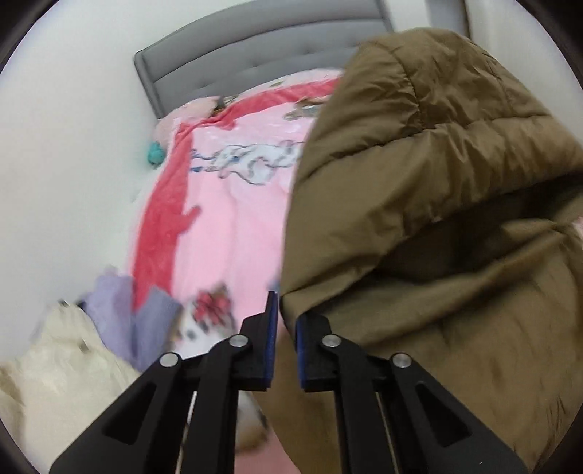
Quick check: how far is the spot near (124,310) from the spot at (130,137) in centimeters? Roughly is fine. ~90 cm.
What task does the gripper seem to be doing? It seems to be picking up or moving a puffy brown garment on a bed.
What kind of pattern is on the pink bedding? It has a printed pattern with cartoon-like figures and red areas on a pink background.
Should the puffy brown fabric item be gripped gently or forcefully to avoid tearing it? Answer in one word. Gently
Under 30 cm from the camera, the spot at (130,137)? Reply YES or NO. NO.
Is the spot at (149,237) in front of the spot near (124,310), as seen from the camera? Reply YES or NO. NO.
